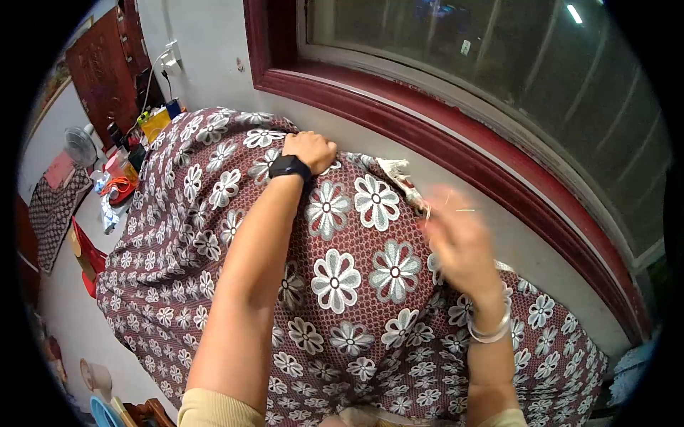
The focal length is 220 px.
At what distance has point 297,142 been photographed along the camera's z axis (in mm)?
366

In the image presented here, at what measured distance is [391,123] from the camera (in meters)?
0.30

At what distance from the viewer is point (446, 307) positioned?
0.35 m

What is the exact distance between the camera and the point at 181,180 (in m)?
0.42

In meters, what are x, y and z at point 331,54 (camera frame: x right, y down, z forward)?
(-0.033, -0.335, 0.348)

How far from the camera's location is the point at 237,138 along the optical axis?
15.53 inches

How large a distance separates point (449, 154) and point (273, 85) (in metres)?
0.36

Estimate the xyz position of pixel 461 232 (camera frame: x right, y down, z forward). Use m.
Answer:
(0.121, 0.013, 0.212)

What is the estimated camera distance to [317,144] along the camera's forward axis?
1.184 ft

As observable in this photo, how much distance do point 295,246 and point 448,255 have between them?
0.710 ft

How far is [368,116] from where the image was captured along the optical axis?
31.5 centimetres

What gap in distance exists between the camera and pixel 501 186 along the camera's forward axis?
259 millimetres

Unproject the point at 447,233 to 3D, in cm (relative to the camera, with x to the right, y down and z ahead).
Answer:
(10.7, 1.4, 22.0)

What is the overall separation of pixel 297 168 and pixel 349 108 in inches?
5.22

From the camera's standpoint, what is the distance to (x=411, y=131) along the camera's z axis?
293 mm

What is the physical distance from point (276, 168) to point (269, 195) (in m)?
0.06
